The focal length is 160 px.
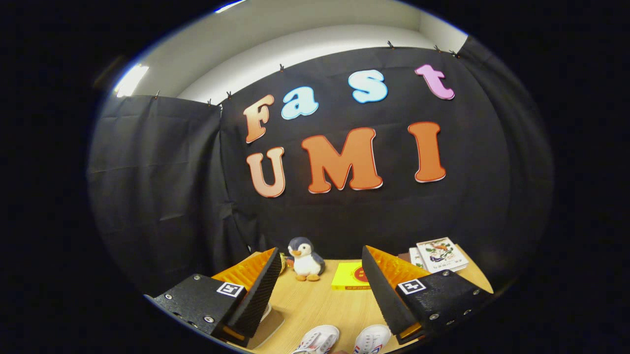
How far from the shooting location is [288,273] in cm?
60.7

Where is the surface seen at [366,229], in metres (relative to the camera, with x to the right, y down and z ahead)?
(0.227, 0.260, 0.747)

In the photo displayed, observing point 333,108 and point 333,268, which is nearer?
point 333,268

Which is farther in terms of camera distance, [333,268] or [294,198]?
[294,198]

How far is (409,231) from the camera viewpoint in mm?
667

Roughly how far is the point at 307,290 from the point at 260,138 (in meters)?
0.968

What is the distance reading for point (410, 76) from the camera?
56.9 cm

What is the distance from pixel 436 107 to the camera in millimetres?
555

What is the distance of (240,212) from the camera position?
1.049 m

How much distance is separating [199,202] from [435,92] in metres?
1.619

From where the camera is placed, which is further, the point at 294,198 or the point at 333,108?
the point at 294,198

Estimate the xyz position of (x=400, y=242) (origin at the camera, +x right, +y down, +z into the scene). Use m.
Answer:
(0.397, 0.334, 0.684)

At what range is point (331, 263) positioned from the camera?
25.96 inches

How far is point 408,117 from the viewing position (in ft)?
2.035

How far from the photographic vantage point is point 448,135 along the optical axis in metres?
0.557

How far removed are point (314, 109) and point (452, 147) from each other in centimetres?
74.1

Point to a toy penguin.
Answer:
[305,259]

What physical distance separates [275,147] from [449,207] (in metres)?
1.003
